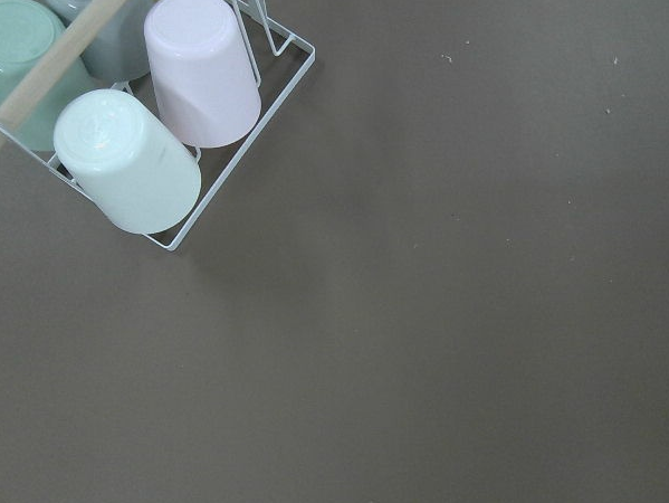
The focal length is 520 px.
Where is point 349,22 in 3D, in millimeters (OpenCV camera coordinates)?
(14, -222, 505)

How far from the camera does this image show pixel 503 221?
0.473m

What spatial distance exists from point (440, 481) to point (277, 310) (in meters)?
0.196

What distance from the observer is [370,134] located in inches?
19.05

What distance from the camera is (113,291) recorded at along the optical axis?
44.8 centimetres

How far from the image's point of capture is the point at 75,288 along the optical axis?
1.466 feet

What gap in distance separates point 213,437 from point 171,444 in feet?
0.114

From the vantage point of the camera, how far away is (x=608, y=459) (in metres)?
0.438

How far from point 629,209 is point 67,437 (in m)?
0.530

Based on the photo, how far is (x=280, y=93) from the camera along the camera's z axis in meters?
0.488

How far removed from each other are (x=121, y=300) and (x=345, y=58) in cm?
30.2

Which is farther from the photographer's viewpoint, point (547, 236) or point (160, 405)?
point (547, 236)

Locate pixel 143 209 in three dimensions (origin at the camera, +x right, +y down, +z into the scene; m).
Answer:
(-0.127, -0.028, 0.346)

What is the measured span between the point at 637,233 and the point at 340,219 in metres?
0.273

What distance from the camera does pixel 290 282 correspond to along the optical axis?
45.5 cm

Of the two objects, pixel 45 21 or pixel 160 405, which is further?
pixel 160 405

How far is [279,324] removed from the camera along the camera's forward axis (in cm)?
44.8

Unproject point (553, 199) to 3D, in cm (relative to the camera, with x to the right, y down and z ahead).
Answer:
(20.2, -4.8, 47.9)

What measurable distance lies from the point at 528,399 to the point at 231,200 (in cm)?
31.2

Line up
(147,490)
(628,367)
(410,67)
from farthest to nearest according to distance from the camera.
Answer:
(410,67), (628,367), (147,490)

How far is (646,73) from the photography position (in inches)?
19.95

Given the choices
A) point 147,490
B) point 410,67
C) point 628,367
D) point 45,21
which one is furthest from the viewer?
point 410,67

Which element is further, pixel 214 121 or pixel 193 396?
pixel 193 396
